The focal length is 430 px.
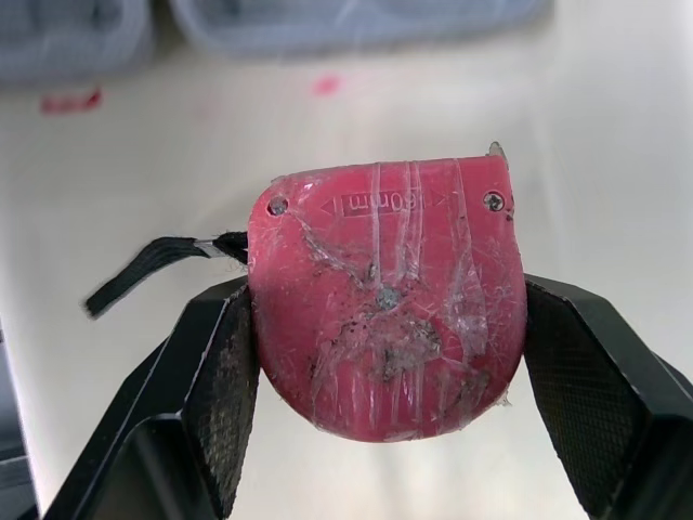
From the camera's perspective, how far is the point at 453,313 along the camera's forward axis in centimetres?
8.3

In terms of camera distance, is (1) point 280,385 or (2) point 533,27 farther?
(2) point 533,27

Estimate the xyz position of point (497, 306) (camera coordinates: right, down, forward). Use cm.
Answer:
(3.0, 0.9, 8.4)

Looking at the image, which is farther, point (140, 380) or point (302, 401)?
point (302, 401)

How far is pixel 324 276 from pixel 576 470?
5.6 centimetres

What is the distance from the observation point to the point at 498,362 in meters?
0.084

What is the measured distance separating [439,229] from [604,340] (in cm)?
3.5

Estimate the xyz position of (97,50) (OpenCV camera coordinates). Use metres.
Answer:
(-0.076, -0.064, 0.130)

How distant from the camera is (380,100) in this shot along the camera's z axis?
6.03 inches

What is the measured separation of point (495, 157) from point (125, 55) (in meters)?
0.112

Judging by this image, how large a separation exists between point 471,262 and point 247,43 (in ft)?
0.337

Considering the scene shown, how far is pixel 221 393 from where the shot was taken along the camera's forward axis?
0.070 m

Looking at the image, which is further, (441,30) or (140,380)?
(441,30)

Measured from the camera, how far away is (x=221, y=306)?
0.078 meters

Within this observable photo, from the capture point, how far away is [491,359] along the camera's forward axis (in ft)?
0.274

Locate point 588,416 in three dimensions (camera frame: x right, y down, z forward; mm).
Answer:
(39, 25, 68)

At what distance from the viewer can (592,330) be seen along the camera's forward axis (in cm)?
6.7

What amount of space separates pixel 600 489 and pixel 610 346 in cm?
2.3

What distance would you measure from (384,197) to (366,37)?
3.42 inches

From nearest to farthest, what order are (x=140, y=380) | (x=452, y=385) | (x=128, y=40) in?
(x=140, y=380), (x=452, y=385), (x=128, y=40)

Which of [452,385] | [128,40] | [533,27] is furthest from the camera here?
[533,27]

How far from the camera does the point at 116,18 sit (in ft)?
0.436

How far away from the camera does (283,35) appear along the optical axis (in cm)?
14.1
